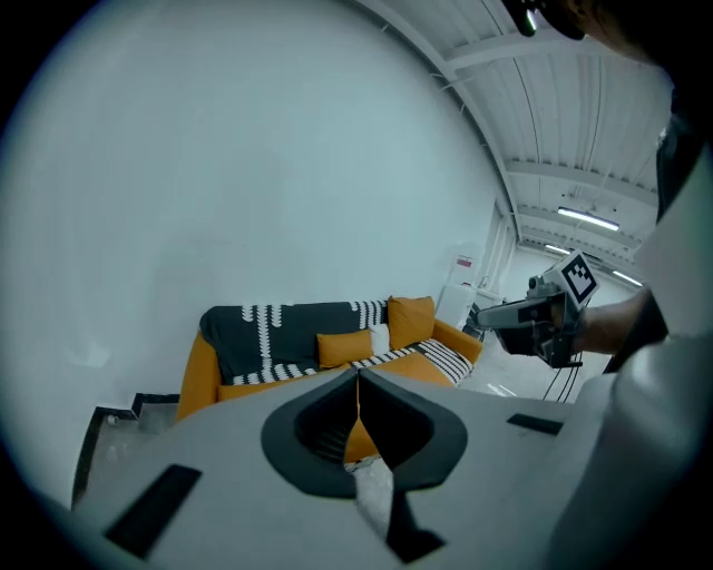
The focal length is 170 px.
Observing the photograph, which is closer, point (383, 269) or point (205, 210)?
point (205, 210)

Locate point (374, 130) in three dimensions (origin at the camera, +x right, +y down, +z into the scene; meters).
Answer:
(0.122, -0.917, 0.788)

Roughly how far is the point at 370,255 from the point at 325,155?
619 mm

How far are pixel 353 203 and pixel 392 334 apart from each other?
86.5cm

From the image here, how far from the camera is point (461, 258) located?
1623 mm

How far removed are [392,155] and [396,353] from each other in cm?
130.4

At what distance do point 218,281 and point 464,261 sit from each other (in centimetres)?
202.5

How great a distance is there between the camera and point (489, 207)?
2036 millimetres

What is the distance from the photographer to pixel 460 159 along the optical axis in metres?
1.317

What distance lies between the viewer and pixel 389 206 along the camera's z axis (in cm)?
101.7

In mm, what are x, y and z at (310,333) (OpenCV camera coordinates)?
(-231, 255, 851)

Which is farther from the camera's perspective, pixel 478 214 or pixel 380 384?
pixel 478 214

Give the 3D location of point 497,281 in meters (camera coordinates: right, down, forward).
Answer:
(4.084, -0.113, 3.966)

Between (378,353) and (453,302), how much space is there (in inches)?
44.53

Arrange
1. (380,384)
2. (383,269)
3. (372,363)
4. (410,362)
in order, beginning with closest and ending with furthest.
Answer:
(380,384), (410,362), (372,363), (383,269)

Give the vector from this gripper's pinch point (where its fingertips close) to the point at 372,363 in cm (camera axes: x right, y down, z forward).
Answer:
(10.1, 41.3, 83.2)

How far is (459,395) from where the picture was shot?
6.1cm

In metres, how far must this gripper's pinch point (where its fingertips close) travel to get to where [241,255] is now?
0.756

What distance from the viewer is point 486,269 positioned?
328.1 cm

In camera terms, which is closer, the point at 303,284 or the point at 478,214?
the point at 303,284

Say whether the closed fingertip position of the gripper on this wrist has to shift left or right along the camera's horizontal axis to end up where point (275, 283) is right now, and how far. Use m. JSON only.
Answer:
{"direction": "left", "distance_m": 0.388}

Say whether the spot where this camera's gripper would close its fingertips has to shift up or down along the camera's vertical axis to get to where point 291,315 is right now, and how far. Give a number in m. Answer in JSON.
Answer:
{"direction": "down", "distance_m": 0.100}

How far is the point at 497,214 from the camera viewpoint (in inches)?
114.56

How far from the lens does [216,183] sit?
19.44 inches

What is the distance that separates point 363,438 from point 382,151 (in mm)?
1353

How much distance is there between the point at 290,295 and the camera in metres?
0.833

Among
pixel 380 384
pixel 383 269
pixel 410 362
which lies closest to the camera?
pixel 380 384
